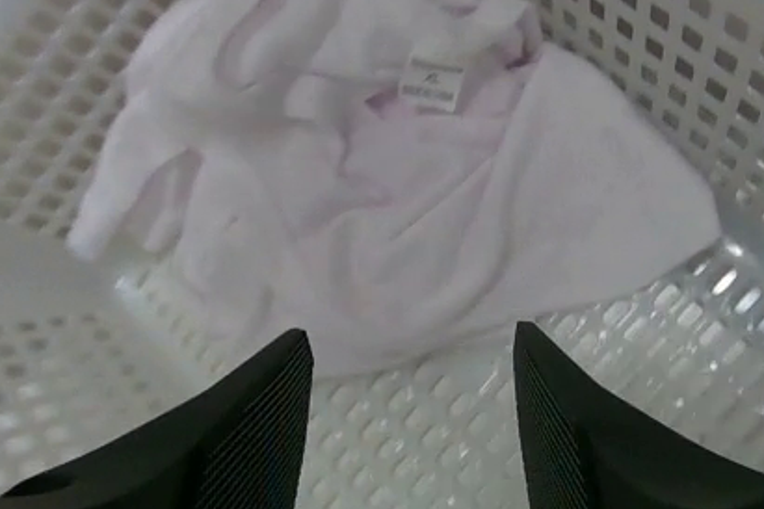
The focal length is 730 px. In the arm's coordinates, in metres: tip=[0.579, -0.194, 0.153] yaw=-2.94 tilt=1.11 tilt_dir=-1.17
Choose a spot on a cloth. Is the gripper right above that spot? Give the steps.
Cloth: pixel (326, 205)
Spot straight below the gripper: (547, 364)
Offset right in the picture ~ -0.080 m
Offset up in the picture ~ 0.062 m
Picture right, in the arm's axes = (cos(yaw), sin(yaw)) = (cos(-2.94), sin(-2.94)) = (-0.980, -0.200)
Picture up, in the arm's axes = (-sin(yaw), cos(yaw)) = (0.200, -0.980)
Move = offset right * picture right + offset up * picture up = -0.080 * (-0.980, -0.200) + 0.062 * (0.200, -0.980) = (0.091, -0.045) m
Target = tip + move = (0.579, -0.194) + (0.091, -0.045) = (0.670, -0.239) m
Length of the move = sqrt(0.091**2 + (-0.045)**2) = 0.102 m
Lined up (within 0.02 m)? 0.102 >= 0.02, so no
